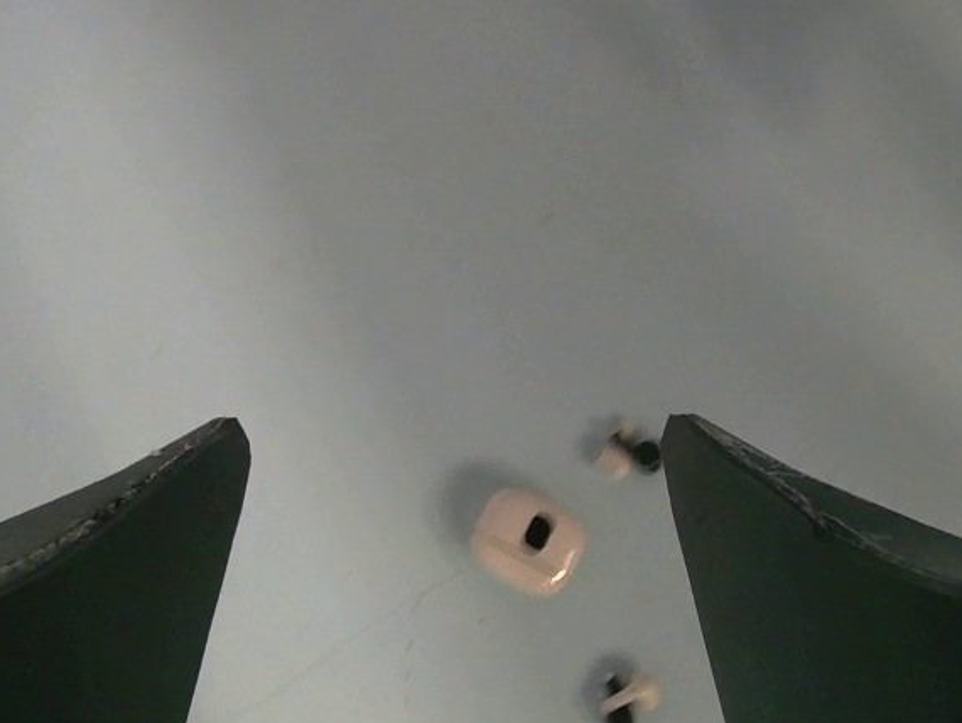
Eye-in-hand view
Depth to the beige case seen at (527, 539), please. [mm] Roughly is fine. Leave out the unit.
358
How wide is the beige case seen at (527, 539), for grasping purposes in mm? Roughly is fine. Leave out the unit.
54
